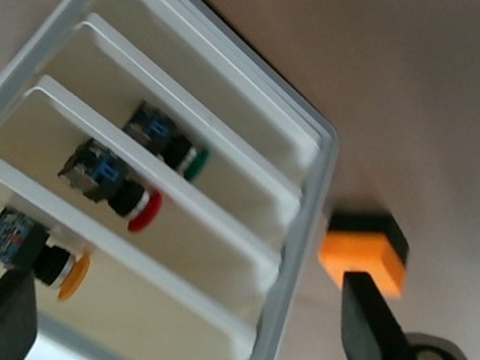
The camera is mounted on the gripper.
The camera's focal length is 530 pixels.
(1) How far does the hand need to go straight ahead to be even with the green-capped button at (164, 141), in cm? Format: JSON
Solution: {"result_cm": 29.5}
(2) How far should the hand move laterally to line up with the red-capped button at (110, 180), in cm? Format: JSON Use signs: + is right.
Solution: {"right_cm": -7.5}
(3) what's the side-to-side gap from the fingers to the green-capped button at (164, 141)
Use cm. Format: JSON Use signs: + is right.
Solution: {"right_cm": -4.0}
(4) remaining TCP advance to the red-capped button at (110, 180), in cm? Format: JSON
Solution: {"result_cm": 23.3}
